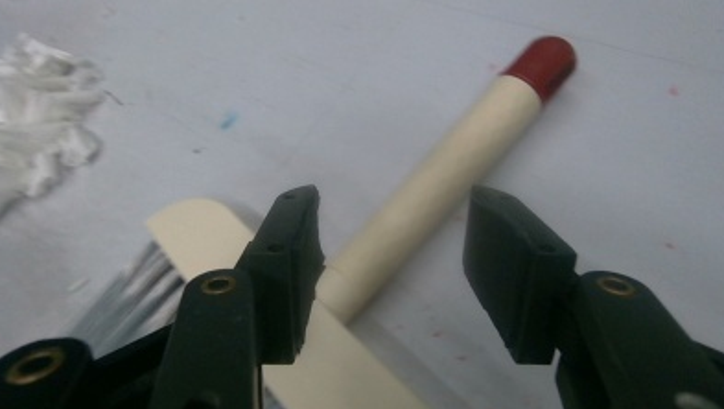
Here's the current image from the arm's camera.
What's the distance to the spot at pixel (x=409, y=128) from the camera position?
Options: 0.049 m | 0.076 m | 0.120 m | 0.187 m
0.187 m
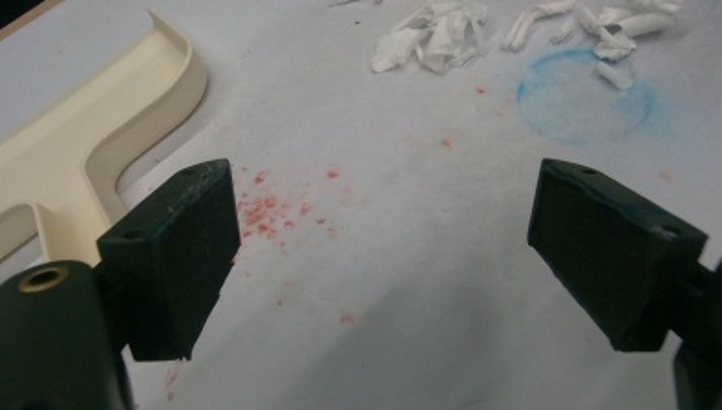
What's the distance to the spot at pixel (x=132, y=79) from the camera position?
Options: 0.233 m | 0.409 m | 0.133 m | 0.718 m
0.233 m
